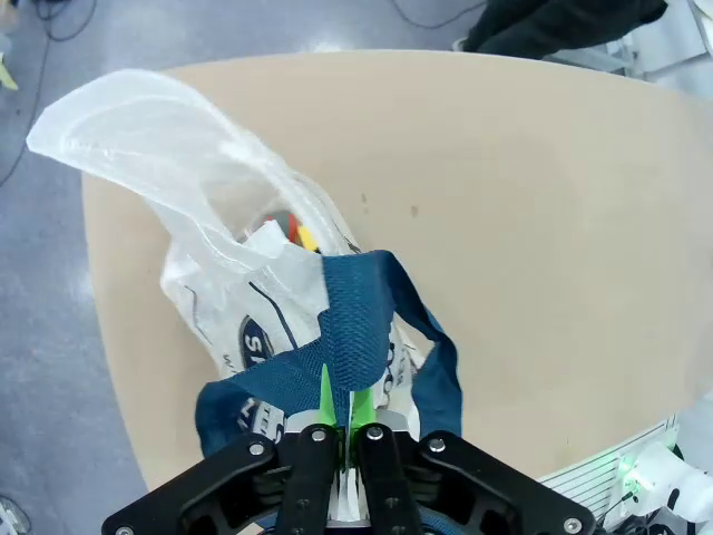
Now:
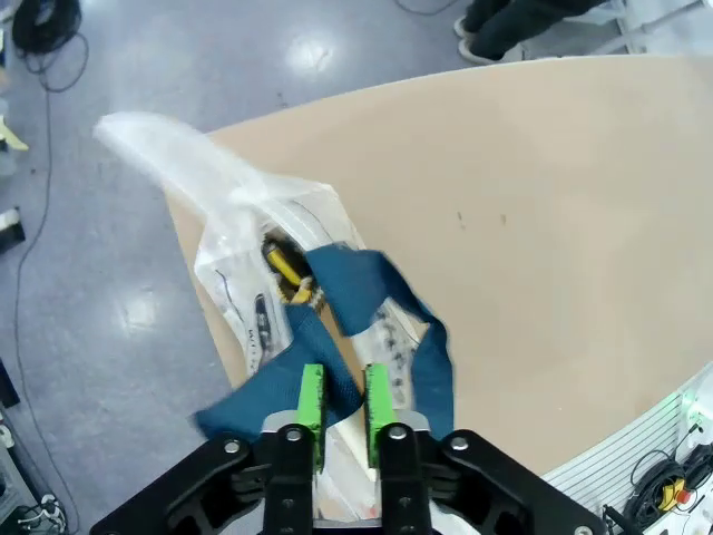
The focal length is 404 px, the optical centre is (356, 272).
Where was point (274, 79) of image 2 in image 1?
hidden
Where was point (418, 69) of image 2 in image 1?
hidden
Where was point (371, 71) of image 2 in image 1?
hidden
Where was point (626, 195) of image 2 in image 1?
[571, 215]
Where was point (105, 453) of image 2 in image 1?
[30, 403]
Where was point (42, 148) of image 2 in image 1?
[32, 92]
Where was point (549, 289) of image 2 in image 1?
[458, 300]
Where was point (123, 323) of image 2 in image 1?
[68, 276]
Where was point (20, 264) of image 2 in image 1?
out of view
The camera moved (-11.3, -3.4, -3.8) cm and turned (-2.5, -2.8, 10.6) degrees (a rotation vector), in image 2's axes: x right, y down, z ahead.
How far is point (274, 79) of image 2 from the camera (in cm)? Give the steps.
Match in image 1: hidden, so can't triangulate
Depth by eye ≈ 122.3 cm
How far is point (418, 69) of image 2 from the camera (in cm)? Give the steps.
Match in image 1: hidden, so can't triangulate
Depth by eye ≈ 128.0 cm
